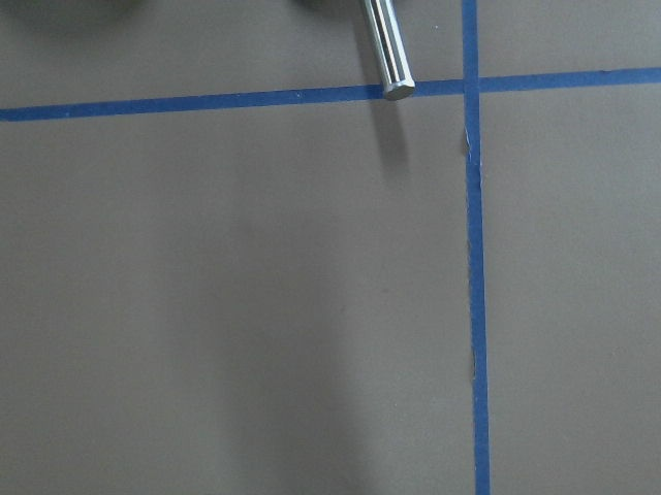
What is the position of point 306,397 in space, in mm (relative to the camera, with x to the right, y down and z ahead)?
(-18, 109, 342)

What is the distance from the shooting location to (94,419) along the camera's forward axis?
1.164ft

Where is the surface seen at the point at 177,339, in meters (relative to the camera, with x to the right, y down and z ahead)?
(-0.113, 0.068, 0.348)

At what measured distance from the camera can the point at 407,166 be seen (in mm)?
330

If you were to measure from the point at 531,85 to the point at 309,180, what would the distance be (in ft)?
0.537

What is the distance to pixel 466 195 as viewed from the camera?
1.076 feet

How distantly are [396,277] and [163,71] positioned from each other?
221 millimetres

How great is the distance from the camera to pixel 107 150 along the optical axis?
0.346 m

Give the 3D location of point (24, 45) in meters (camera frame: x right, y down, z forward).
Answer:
(-0.225, -0.147, 0.348)

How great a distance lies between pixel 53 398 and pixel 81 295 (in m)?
0.082

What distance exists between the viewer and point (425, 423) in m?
0.336

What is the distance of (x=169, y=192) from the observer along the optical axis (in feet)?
1.128

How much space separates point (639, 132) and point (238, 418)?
1.118 ft

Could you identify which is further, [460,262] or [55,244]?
[55,244]

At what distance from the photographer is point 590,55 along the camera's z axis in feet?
1.045

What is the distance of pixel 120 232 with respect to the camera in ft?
1.141

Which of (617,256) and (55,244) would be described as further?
(55,244)

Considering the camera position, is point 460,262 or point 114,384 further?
point 114,384

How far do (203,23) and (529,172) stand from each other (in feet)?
0.818

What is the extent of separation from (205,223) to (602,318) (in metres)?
0.283

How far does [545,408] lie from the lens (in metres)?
0.329
